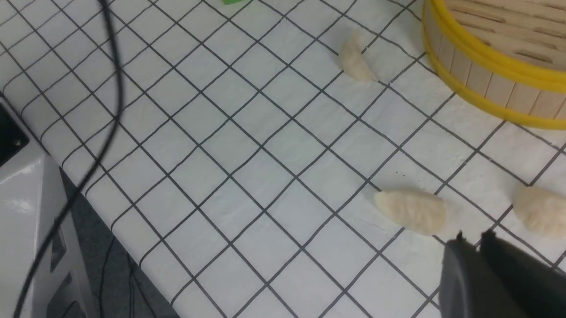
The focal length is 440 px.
The range from the camera to the point at column 172, row 288 is 37 centimeters.
The distance from the camera to the point at column 327, row 4 minus the distance to the point at column 320, row 312 comes out to 13 centimeters.
In the depth comparison of the point at column 455, row 158 and the point at column 186, row 19, the closer one is the point at column 455, row 158.
The distance between the lens and the point at column 172, row 192 is 41 centimeters.
Taking depth into account, the point at column 172, row 192 and the point at column 327, row 4 are 25 centimeters apart.
The image puts the point at column 189, row 225 at a depth of 39 centimeters.
